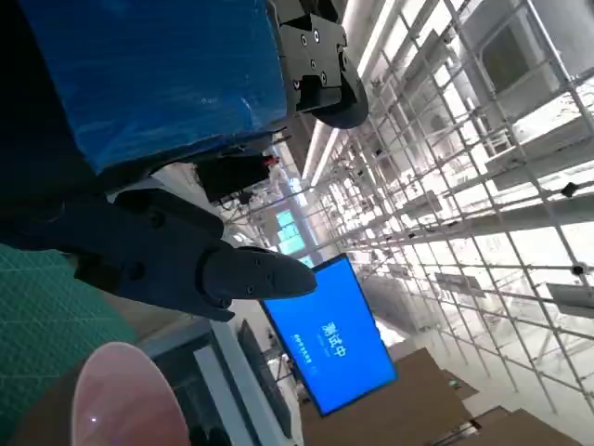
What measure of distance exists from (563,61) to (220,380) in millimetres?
3020

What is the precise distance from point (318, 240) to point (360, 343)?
506.6 centimetres

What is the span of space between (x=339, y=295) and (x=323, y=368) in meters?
0.25

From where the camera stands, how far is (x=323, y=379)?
1.22 m

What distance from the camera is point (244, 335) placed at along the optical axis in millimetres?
1144

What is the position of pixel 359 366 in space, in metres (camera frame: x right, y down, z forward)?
(0.220, 0.486, 1.249)

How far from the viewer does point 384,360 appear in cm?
127.1

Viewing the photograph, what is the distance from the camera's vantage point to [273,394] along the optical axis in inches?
46.39

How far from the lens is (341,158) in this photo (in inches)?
250.60

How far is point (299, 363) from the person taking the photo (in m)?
1.20

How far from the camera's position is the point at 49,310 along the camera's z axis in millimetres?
413

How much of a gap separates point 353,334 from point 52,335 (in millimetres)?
990

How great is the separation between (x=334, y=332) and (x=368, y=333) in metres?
0.12

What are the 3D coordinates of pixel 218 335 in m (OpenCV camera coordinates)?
(-0.218, 0.312, 1.028)

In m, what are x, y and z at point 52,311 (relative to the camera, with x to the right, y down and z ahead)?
(-0.282, 0.100, 0.418)

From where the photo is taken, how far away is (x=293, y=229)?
6.07m

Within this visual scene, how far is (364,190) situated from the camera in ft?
21.23

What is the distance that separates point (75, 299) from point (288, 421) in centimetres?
95.2
